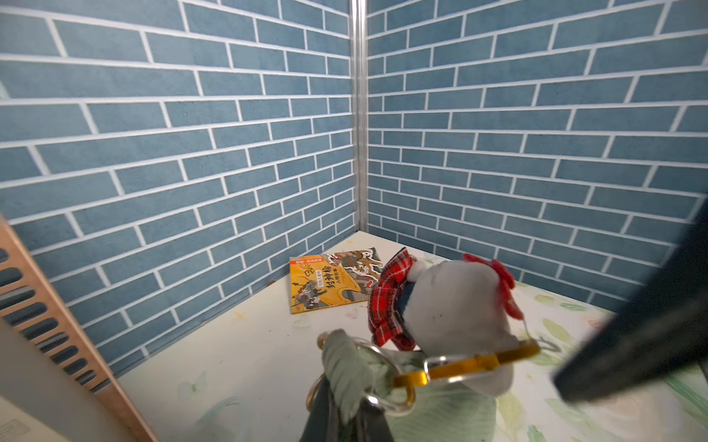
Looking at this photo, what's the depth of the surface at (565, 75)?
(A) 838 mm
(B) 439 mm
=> (B) 439 mm
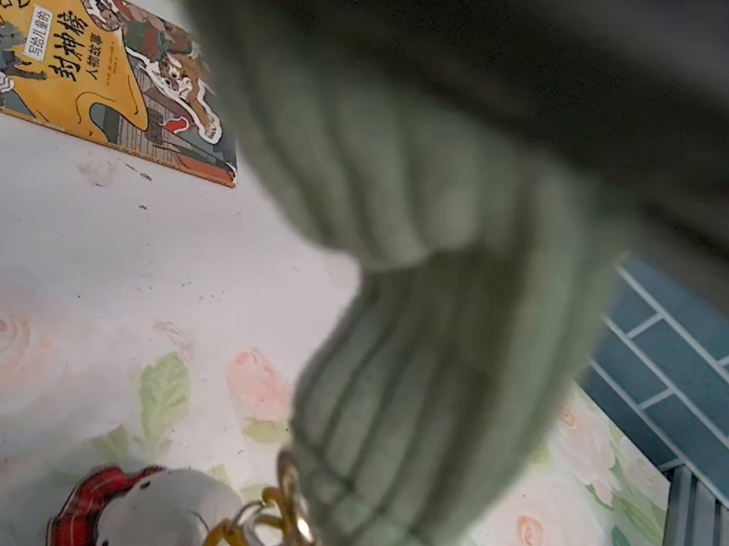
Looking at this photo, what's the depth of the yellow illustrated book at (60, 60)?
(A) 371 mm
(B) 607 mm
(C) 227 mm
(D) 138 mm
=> (A) 371 mm
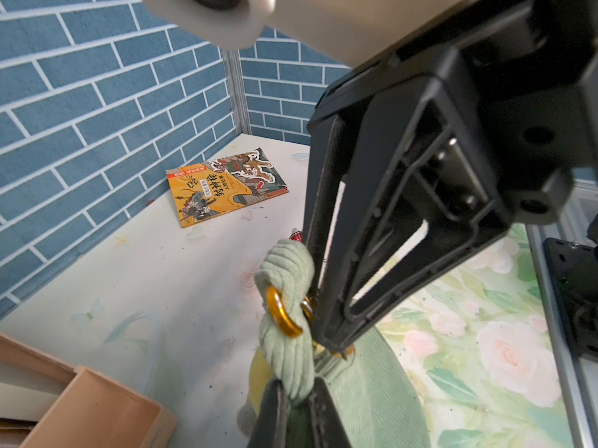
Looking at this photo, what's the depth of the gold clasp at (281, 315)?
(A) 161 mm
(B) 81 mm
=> (B) 81 mm
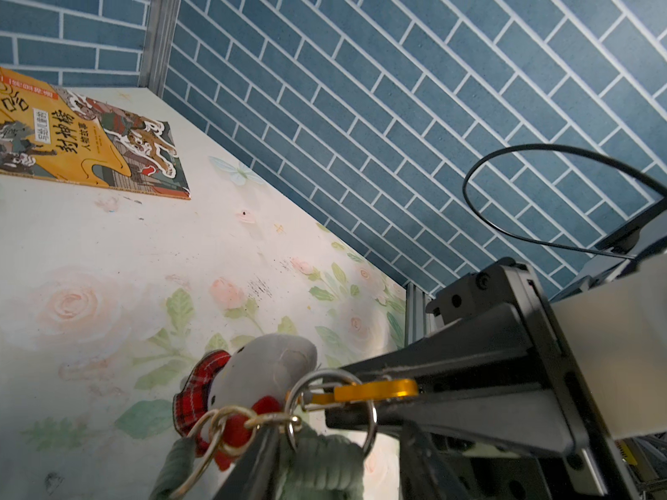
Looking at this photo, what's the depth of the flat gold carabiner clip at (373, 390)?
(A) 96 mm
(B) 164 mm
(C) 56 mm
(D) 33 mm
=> (A) 96 mm
